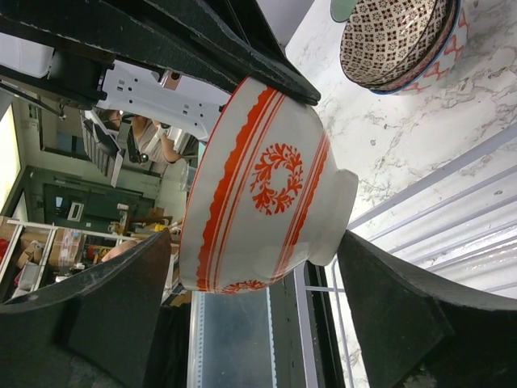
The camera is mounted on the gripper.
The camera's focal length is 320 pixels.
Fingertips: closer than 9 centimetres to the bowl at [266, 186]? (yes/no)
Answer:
Yes
